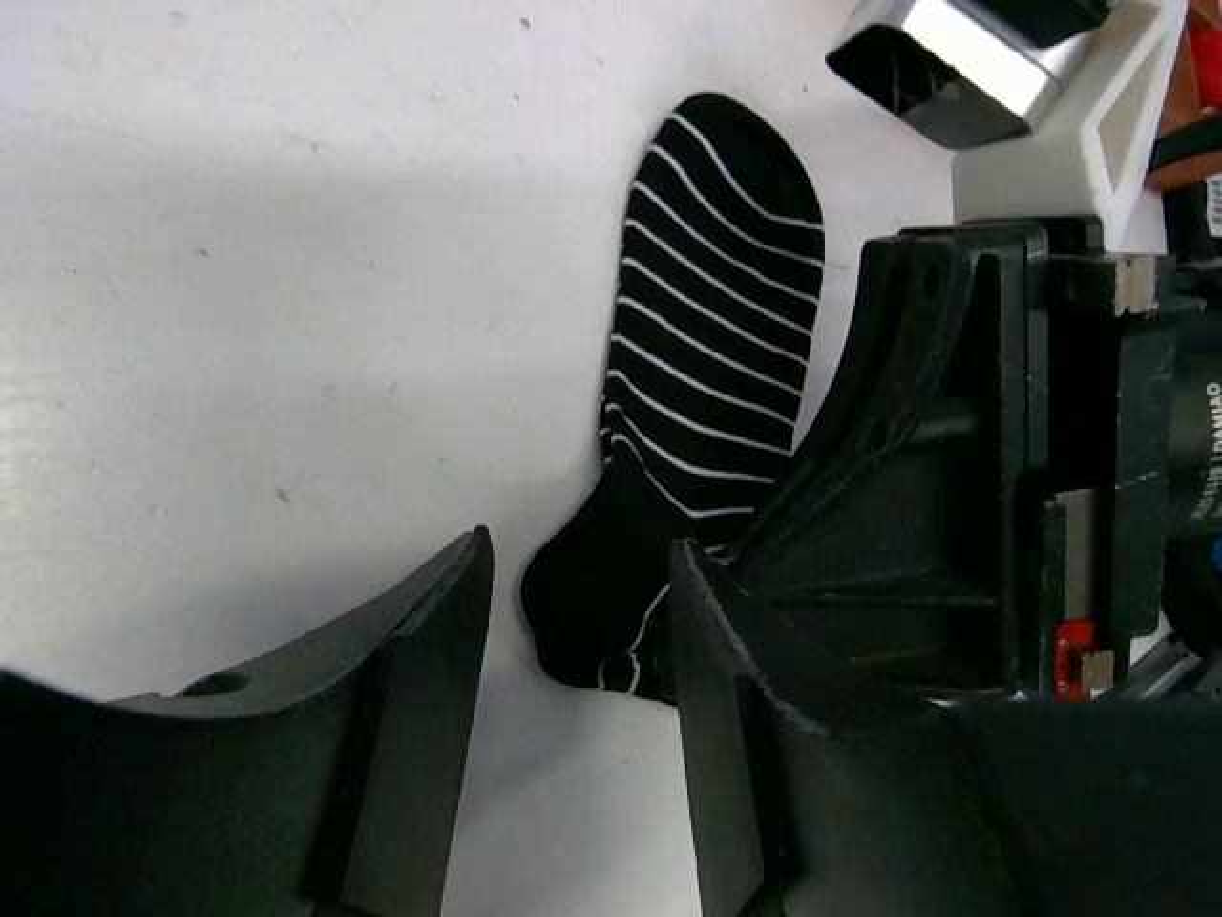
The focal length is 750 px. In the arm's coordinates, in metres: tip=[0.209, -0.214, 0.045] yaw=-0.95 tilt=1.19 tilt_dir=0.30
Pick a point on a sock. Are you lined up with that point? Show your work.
Sock: pixel (722, 220)
Spot straight below the gripper: (488, 561)
Error right in the image ≈ 0.072 m
Error up in the image ≈ 0.109 m
Image right, in the arm's axes = (cos(yaw), sin(yaw)) = (cos(-0.95), sin(-0.95)) = (0.582, -0.813)
Image up, in the arm's axes = (-sin(yaw), cos(yaw)) = (0.813, 0.582)
Move = error right × image right + error up × image up = 0.072 × (0.582, -0.813) + 0.109 × (0.813, 0.582) = (0.131, 0.005) m
Goal = tip + move = (0.209, -0.214) + (0.131, 0.005) = (0.340, -0.209) m
Distance to move = √(0.131² + 0.005²) = 0.131 m
Lined up (within 0.02 m)? 0.131 ≥ 0.02, so no
